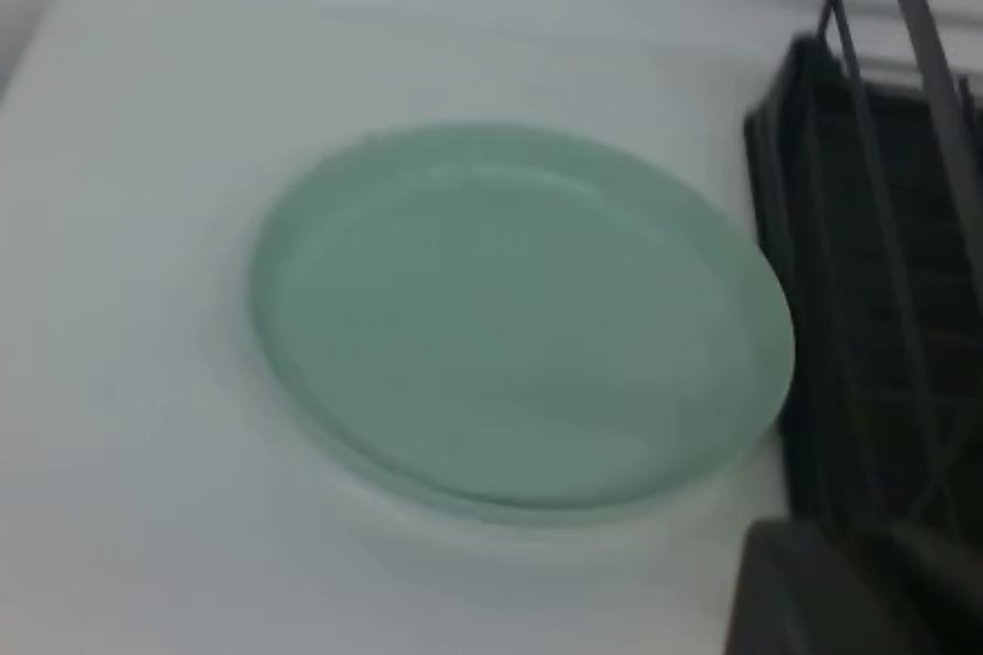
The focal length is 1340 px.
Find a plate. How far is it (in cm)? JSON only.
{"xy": [517, 316], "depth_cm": 49.1}
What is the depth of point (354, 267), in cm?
50.6
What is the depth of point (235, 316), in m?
0.48
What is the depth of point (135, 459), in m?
0.44
